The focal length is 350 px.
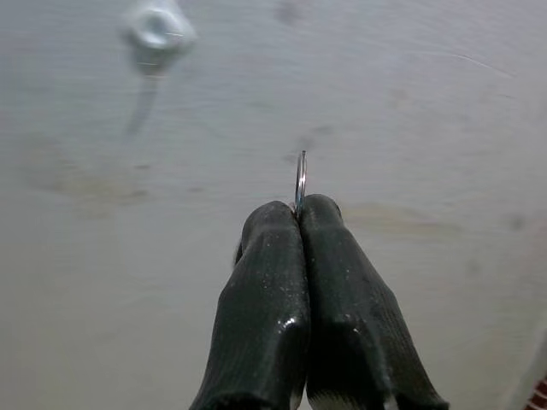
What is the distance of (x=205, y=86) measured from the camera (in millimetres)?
300

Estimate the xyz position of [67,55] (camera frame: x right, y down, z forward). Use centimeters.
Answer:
(-16.9, -11.8, 28.7)

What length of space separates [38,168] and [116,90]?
0.12 m

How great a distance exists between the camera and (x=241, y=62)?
29.3 centimetres

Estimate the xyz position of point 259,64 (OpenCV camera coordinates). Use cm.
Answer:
(-1.1, -11.3, 29.4)

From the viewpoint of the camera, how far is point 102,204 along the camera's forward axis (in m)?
0.35

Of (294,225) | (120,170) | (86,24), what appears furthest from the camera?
(120,170)

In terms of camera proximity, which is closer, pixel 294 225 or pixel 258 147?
pixel 294 225

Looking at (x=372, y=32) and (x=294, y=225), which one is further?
(x=372, y=32)

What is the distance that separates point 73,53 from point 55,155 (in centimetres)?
9.8

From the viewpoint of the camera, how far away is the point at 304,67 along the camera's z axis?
29.7 cm

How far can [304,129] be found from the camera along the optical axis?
318 millimetres

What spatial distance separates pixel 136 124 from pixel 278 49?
0.464ft

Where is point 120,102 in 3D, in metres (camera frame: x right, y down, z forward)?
(-0.134, -0.083, 0.304)

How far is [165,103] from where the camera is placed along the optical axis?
0.30 metres

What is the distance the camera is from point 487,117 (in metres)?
0.32

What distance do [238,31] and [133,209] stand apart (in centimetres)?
19.6

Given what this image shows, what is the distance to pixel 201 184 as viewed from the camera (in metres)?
0.34

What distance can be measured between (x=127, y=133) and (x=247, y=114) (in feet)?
0.36

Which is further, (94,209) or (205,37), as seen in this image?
(94,209)

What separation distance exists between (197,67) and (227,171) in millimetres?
96

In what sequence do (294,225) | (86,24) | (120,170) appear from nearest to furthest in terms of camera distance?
(294,225) < (86,24) < (120,170)

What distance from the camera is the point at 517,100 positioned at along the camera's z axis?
0.31 metres
